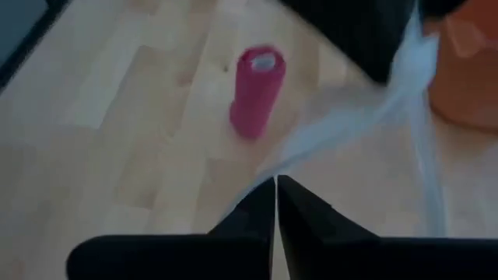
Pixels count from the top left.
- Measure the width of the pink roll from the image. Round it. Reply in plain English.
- The true width of the pink roll is 0.04 m.
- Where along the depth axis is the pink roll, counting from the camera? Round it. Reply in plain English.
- From the lens, the pink roll is about 0.22 m away.
